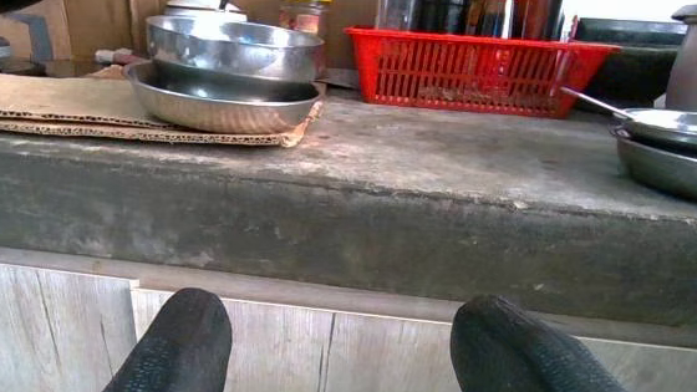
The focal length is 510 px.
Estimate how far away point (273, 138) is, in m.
0.36
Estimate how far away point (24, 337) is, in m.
0.41
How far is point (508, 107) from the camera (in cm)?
59.5
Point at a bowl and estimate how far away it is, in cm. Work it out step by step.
Location: (212, 106)
Edge pixels: (134, 91), (308, 114)
Size in the image = sqrt((308 - 134)^2 + (114 - 91)^2) = 176 px
Physical size ≈ 13.0 cm
Distance = focal length * physical size / size in the image = 510 * 13.0 / 176 = 37.7 cm
